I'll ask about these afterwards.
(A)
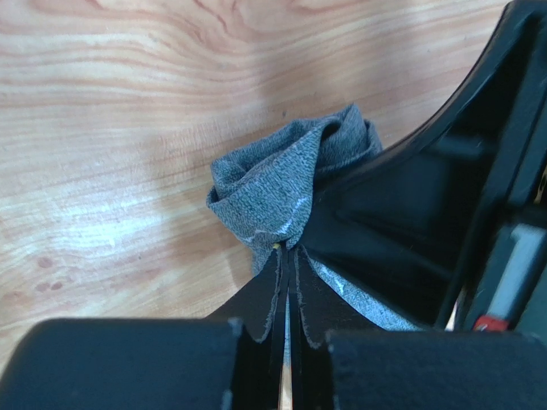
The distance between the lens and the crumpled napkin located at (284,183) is 137 millimeters.
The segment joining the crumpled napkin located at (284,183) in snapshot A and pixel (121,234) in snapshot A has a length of 80 millimeters.
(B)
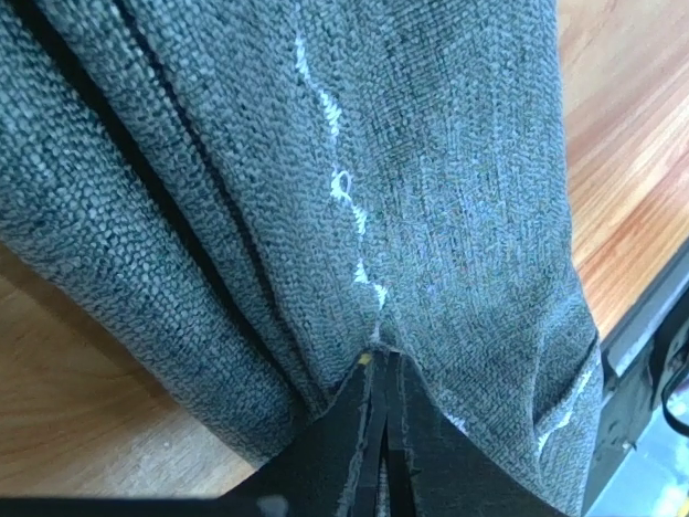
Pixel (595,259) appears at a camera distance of 256 millimeters.
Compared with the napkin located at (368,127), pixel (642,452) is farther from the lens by 359 millimeters.
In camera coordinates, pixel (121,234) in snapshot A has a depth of 167 millimeters.
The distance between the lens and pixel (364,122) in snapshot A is 162 millimeters.
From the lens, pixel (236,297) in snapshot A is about 94 millimeters away.
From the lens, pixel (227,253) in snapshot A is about 180 millimeters away.
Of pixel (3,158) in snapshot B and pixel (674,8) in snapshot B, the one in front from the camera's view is pixel (3,158) in snapshot B.
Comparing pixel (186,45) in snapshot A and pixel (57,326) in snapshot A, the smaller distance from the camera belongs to pixel (57,326) in snapshot A.
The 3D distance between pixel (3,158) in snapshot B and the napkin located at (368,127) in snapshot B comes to 58 millimeters.
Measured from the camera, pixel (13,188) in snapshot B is 77 millimeters away.
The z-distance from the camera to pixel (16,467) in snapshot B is 102 millimeters.
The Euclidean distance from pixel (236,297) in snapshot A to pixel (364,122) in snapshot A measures 103 millimeters.
